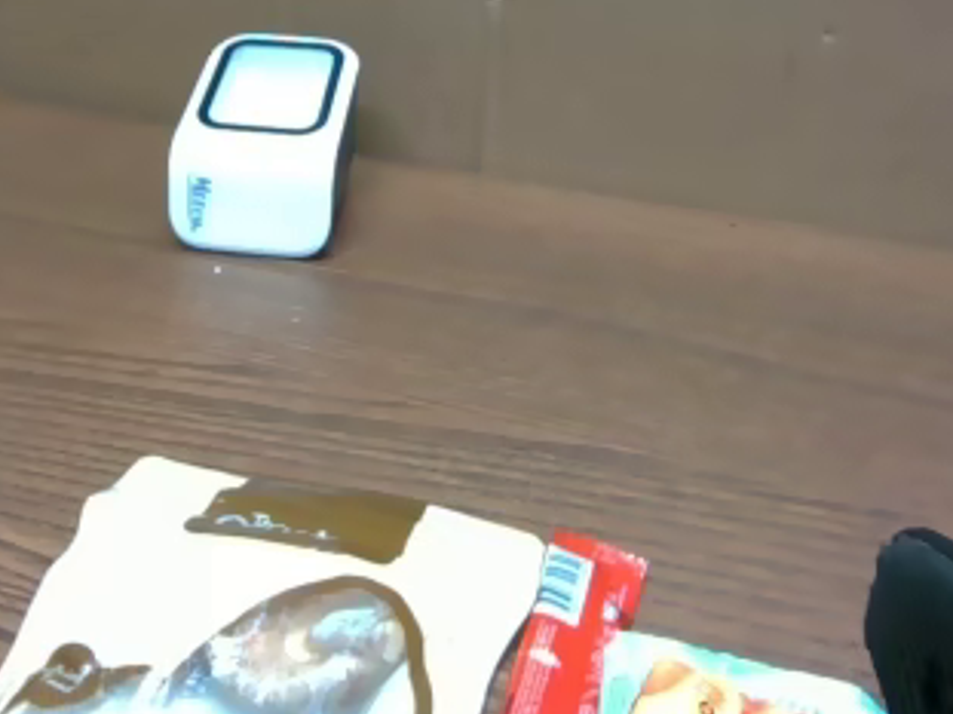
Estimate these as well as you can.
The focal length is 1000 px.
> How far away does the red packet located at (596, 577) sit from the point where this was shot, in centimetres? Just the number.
32.7
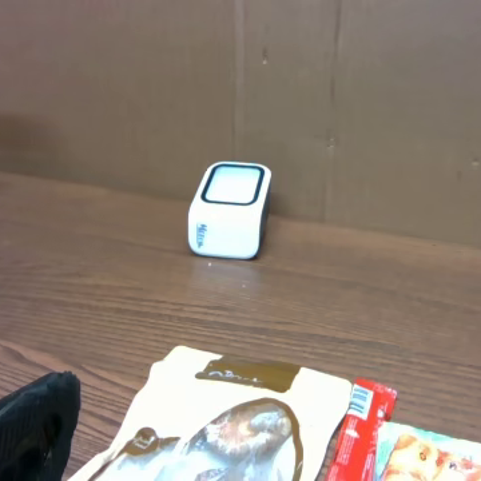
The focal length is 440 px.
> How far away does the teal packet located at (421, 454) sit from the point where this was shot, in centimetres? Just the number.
23.7
